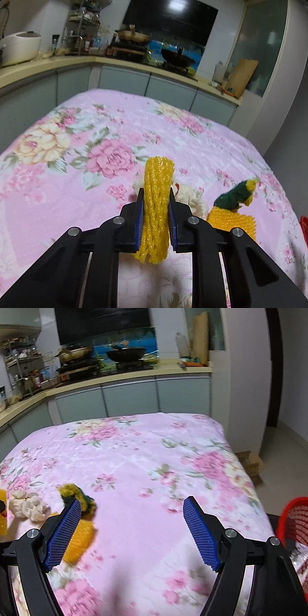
<question>The cardboard box at (252, 464) vs the green scrap at (76, 493): is the first one farther from the camera?</question>
<answer>Yep.</answer>
<question>The white wad at (29, 506) vs the spot at (236, 407): is the first one farther from the camera?</question>
<answer>Nope.</answer>
<question>The spot at (153, 544) vs the spot at (274, 428): is the first one farther from the camera?</question>
<answer>Nope.</answer>
